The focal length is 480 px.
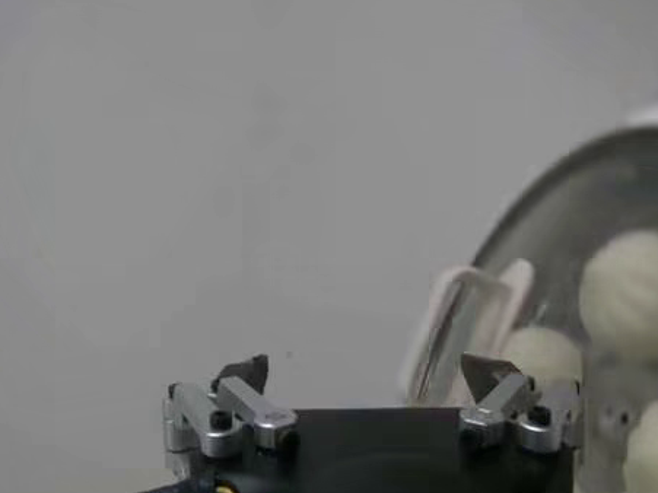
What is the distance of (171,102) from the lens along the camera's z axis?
1.785ft

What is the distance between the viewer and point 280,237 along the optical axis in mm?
562

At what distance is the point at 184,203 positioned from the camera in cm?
54.8

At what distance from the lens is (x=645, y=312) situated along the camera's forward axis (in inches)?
10.51

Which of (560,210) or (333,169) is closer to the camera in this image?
(560,210)

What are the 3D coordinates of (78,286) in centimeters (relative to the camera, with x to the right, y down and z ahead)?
(-28.0, 4.5, 53.8)

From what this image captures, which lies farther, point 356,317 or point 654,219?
point 356,317

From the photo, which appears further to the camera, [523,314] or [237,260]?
[237,260]

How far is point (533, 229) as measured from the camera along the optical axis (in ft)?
1.134

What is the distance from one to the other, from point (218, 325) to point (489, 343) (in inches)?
12.46

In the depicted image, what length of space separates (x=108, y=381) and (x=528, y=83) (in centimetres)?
61.3

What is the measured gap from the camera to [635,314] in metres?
0.270

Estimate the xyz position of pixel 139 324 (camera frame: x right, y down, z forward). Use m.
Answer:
(-0.215, 0.088, 0.545)

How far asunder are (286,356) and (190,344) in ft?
0.365

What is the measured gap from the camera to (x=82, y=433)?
0.543 m

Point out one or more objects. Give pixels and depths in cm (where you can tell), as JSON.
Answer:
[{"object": "handle", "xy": [463, 328], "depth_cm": 37.9}, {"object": "glass", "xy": [648, 293]}]

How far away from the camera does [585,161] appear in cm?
29.3

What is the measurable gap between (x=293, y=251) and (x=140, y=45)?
0.938 feet
